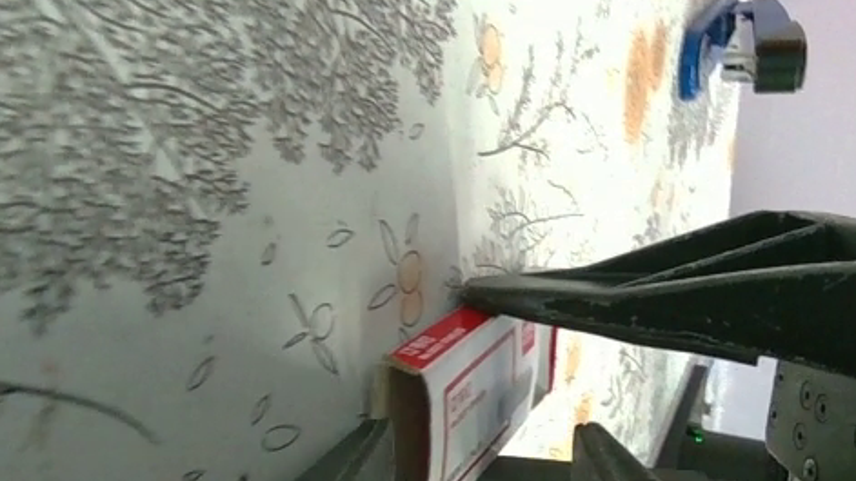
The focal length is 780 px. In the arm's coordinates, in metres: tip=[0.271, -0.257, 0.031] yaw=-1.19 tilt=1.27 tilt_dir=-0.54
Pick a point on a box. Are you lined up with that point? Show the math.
Box: at (460, 383)
Spot straight below the gripper: (483, 431)
Gap right in the image ≈ 0.014 m, ignoring height (the point only appears left of the landing spot because of the viewpoint)
Gap up in the image ≈ 0.004 m
Image right, in the arm's axes = (cos(yaw), sin(yaw)) = (cos(-1.19), sin(-1.19)) = (0.372, -0.928)
Image up, in the arm's axes = (-sin(yaw), cos(yaw)) = (0.928, 0.372)
Move = gap right * image right + gap up * image up = 0.014 * (0.372, -0.928) + 0.004 * (0.928, 0.372) = (0.009, -0.012) m
Goal = tip + move = (0.271, -0.257) + (0.009, -0.012) = (0.280, -0.269) m
Length of the move = sqrt(0.009^2 + (-0.012)^2) = 0.015 m
Lined up (within 0.02 m)? 0.015 < 0.02, so yes
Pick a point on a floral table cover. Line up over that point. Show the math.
Floral table cover: at (146, 129)
Spot straight below the gripper: (483, 431)
Gap right in the image ≈ -0.053 m
Gap up in the image ≈ 0.056 m
Image right, in the arm's axes = (cos(yaw), sin(yaw)) = (cos(-1.19), sin(-1.19)) = (0.372, -0.928)
Image up, in the arm's axes = (-sin(yaw), cos(yaw)) = (0.928, 0.372)
Move = gap right * image right + gap up * image up = -0.053 * (0.372, -0.928) + 0.056 * (0.928, 0.372) = (0.032, 0.070) m
Goal = tip + move = (0.271, -0.257) + (0.032, 0.070) = (0.303, -0.187) m
Length of the move = sqrt(0.032^2 + 0.070^2) = 0.077 m
Lined up before moving (within 0.02 m)? 0.077 >= 0.02, so no
